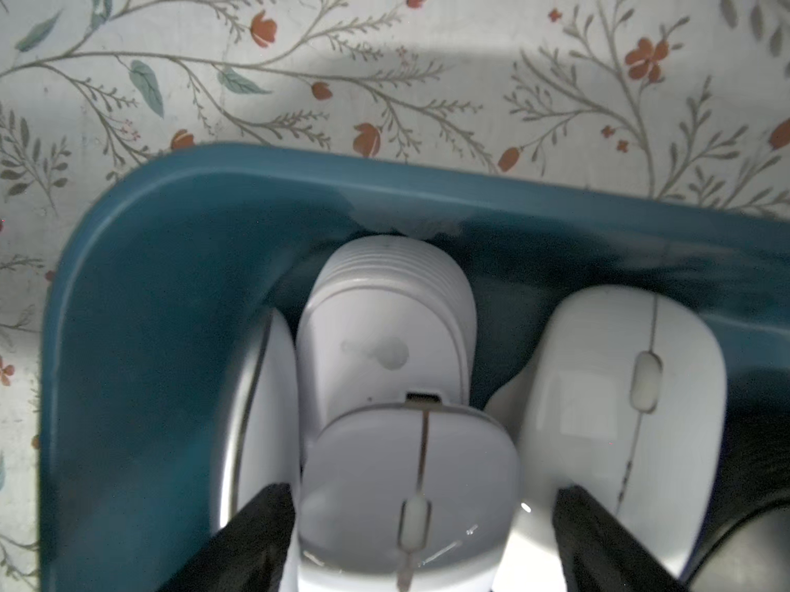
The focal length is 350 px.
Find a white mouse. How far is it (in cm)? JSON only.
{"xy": [408, 517], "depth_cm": 8.2}
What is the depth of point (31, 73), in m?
0.147
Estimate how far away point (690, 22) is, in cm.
10.9
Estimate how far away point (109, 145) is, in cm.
14.5
